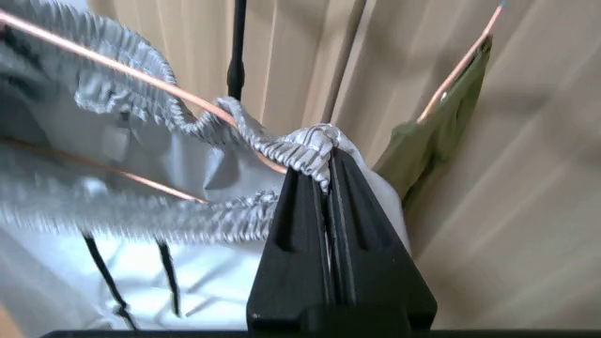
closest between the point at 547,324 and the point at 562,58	The point at 562,58.
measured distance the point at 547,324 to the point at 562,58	0.675 m.
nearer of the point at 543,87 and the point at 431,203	The point at 543,87.
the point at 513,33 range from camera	0.463 m.
